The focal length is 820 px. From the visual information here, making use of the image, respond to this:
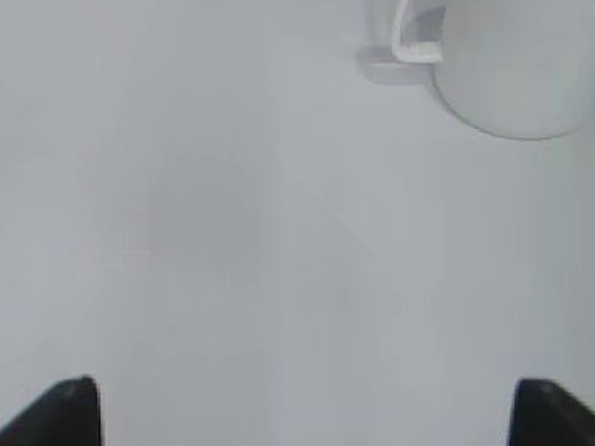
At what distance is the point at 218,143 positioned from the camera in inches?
16.28

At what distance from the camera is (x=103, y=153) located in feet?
1.339

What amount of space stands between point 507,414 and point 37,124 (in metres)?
0.267

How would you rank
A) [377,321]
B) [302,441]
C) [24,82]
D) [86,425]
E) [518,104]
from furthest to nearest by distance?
[24,82] > [518,104] > [377,321] > [302,441] > [86,425]

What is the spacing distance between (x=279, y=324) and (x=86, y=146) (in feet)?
0.473

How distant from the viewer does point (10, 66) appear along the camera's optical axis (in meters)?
0.453

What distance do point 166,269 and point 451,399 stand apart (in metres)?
0.132

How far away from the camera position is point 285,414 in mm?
314

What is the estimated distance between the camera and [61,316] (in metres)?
0.343

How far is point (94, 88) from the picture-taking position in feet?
1.447

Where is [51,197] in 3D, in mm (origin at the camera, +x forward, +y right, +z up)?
(388, -116, 12)

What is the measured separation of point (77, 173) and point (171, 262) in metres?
0.075

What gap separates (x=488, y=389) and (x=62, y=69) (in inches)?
11.14

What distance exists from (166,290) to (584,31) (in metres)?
0.215

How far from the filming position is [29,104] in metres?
0.431

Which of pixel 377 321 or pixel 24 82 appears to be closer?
pixel 377 321

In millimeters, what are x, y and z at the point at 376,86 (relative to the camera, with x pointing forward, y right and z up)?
(445, 42, 74)

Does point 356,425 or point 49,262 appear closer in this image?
point 356,425

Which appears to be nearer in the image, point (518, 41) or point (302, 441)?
point (302, 441)

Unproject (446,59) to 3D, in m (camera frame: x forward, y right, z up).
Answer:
(0.425, 0.077, 0.084)

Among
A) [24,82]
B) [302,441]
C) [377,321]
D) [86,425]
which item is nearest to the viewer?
[86,425]

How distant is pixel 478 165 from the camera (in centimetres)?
40.6

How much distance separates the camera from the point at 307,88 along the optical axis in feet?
1.454
